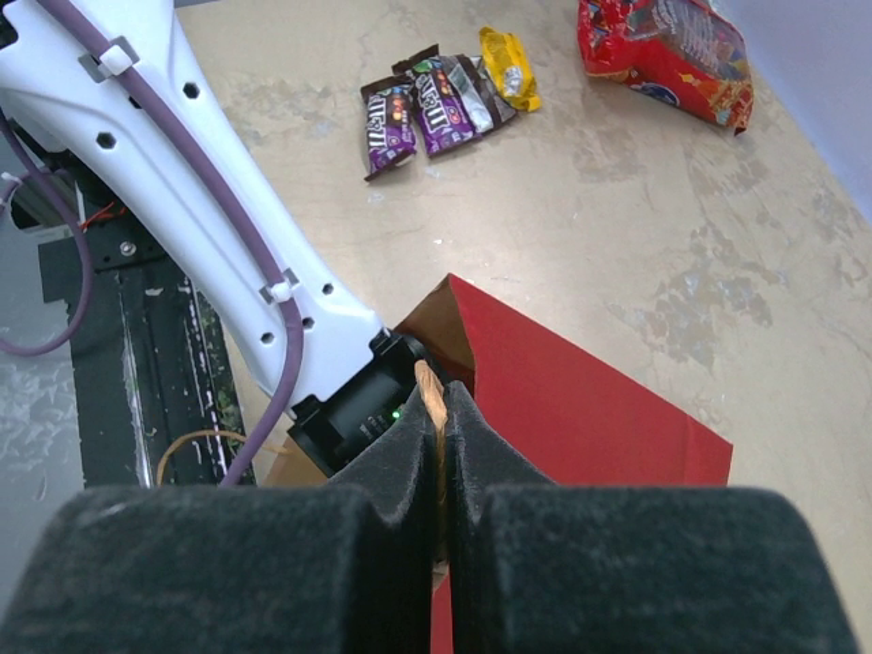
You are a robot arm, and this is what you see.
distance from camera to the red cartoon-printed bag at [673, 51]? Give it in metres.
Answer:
Around 0.554 metres
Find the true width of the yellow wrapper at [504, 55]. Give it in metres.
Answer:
Around 0.044 metres
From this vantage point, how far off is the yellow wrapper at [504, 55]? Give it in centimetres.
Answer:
Around 60.7 centimetres
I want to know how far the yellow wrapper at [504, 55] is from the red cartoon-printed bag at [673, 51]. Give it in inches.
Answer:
Around 7.1 inches
